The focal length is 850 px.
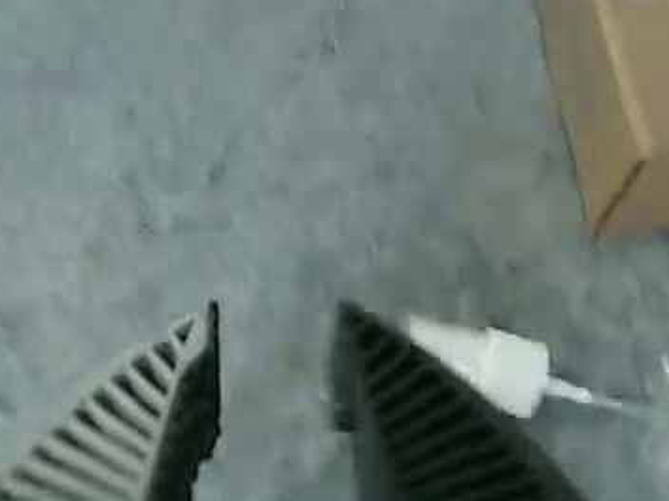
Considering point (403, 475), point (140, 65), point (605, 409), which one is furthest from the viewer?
point (140, 65)

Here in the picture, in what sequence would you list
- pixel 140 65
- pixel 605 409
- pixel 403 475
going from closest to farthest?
pixel 403 475
pixel 605 409
pixel 140 65

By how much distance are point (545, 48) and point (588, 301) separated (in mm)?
107

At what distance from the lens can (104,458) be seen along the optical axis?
95 millimetres

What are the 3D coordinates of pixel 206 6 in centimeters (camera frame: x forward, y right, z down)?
(34.6, -5.3, -10.1)

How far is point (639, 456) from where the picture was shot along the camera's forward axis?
259mm

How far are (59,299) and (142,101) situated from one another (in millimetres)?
85

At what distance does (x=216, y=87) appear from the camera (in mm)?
326

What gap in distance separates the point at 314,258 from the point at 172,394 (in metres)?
0.185

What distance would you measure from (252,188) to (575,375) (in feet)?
0.411

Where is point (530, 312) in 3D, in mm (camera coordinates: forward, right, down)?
(279, 63, 20)

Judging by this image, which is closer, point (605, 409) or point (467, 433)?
point (467, 433)

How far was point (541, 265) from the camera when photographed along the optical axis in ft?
0.941

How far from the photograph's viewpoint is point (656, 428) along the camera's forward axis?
262 mm

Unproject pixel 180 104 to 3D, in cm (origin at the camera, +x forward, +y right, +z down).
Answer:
(32.2, -5.9, -5.6)

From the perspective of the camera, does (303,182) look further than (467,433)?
Yes

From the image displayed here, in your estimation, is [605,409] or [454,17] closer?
[605,409]

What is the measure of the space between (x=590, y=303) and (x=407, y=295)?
59mm

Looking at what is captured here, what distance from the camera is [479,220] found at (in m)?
0.295

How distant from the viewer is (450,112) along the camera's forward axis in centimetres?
31.7

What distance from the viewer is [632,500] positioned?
25.4cm

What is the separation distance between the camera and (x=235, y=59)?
13.07 inches

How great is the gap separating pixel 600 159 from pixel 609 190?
12mm
